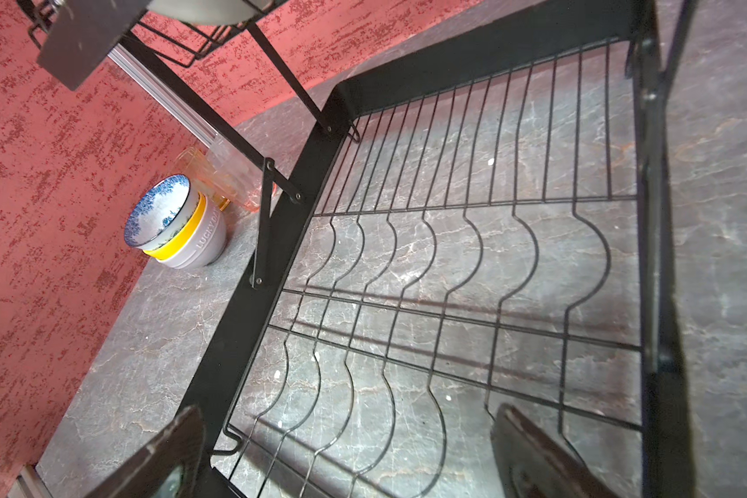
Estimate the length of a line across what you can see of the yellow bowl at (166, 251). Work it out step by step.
Physical span: about 9.5 cm
Edge pixels: (155, 257), (206, 205)
Span in pixels = sqrt((206 - 155)^2 + (257 - 205)^2) = 73 px
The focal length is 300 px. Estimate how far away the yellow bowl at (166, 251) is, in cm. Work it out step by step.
Distance from the camera = focal length * physical span / span in pixels = 300 * 9.5 / 73 = 39.0 cm
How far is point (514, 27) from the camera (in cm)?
25.7
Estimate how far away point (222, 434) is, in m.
0.279
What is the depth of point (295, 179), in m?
0.315
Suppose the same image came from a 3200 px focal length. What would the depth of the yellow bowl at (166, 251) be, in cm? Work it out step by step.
Distance from the camera = focal length * physical span / span in pixels = 3200 * 9.5 / 73 = 416.4 cm
